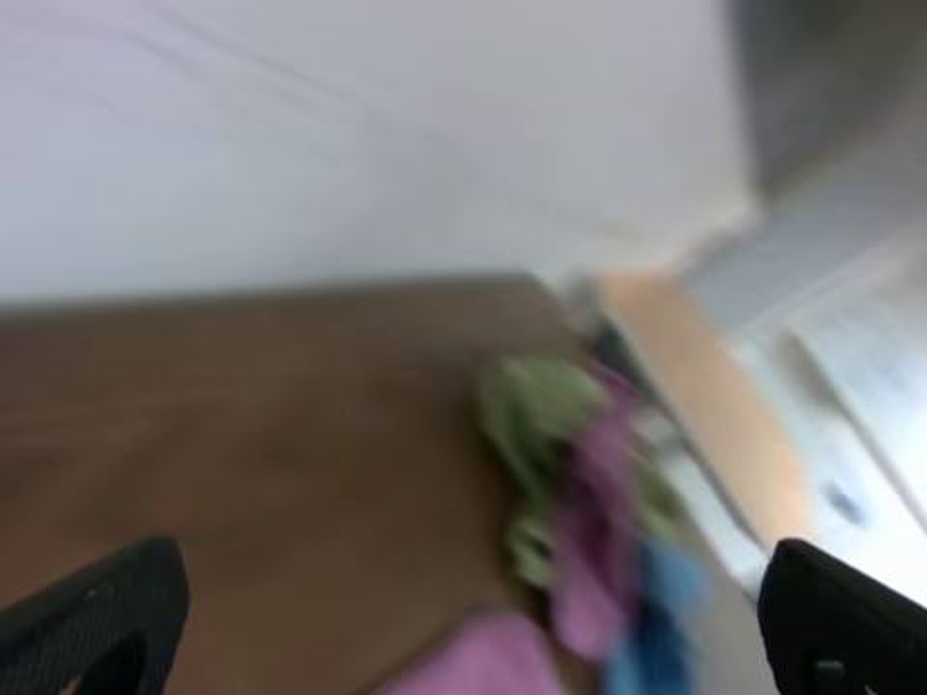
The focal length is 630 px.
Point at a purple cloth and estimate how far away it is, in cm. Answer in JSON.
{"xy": [599, 528], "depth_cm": 54.7}
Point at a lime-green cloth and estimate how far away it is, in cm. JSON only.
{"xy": [543, 396], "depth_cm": 59.1}
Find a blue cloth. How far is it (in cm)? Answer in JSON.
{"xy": [646, 667], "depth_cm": 52.9}
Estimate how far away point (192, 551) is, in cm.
29.4
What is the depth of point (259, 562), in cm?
32.0
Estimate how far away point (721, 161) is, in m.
1.140
